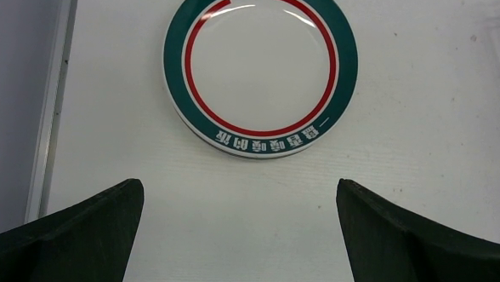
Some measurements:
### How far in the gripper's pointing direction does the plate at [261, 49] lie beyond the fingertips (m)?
0.231 m.

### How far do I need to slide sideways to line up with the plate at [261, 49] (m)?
Right by 0.017 m.

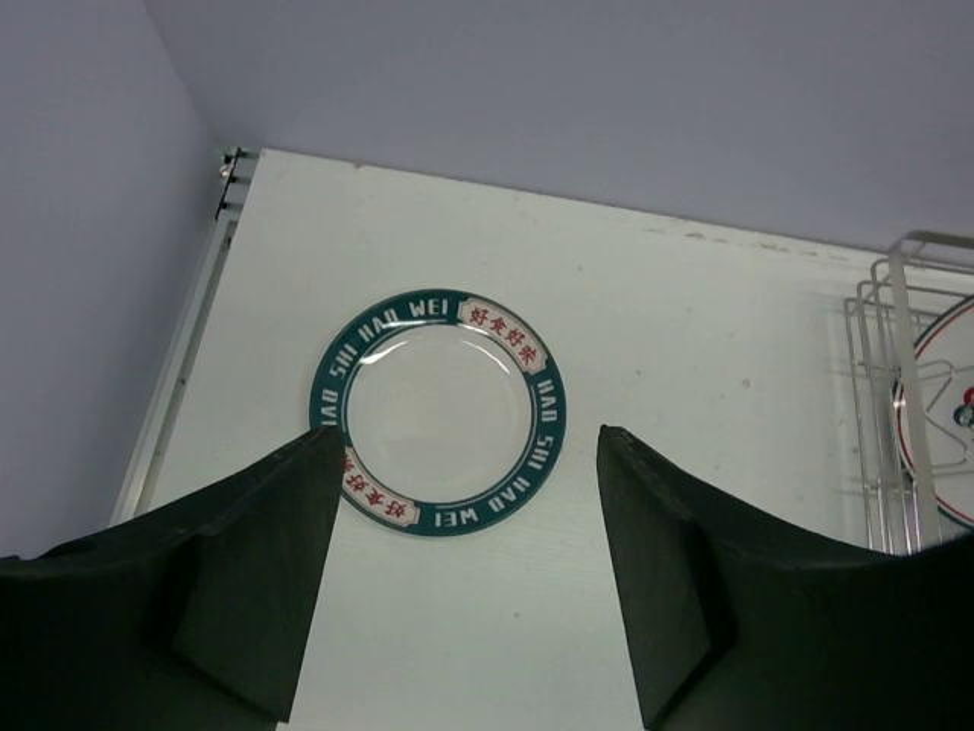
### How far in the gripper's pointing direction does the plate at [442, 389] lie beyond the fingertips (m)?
0.211 m.

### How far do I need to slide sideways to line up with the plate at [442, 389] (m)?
Left by 0.033 m.

